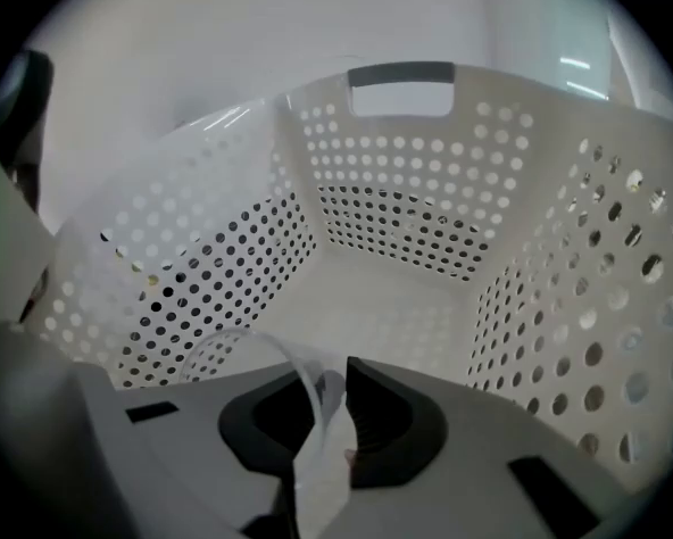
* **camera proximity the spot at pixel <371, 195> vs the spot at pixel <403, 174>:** The spot at pixel <403, 174>
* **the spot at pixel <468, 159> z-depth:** 9.8 centimetres
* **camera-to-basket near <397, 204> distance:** 16.2 centimetres
